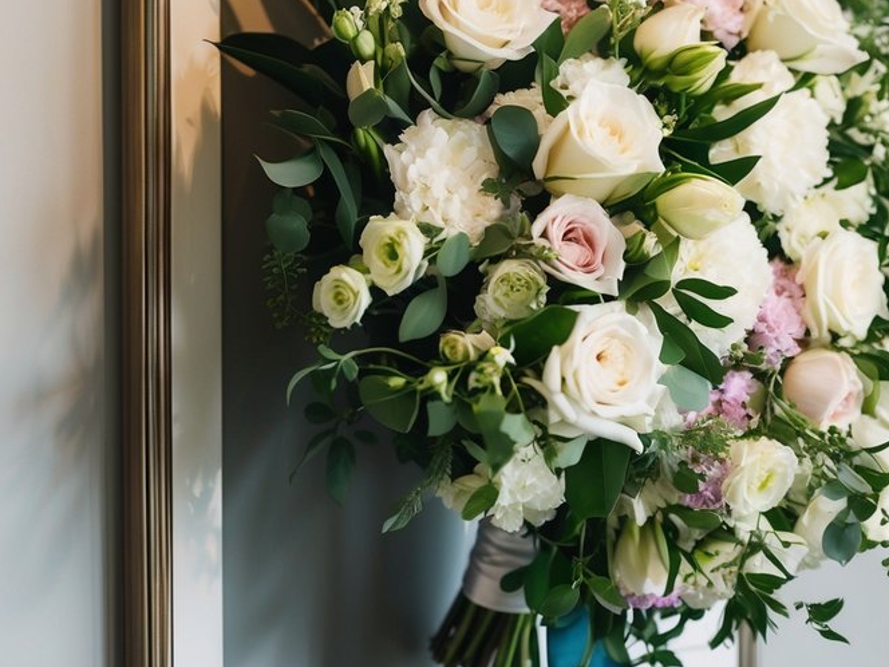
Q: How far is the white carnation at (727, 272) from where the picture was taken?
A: 40.0 inches.
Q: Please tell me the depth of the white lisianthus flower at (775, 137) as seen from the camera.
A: 41.7 inches.
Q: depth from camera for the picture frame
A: 42.9 inches.
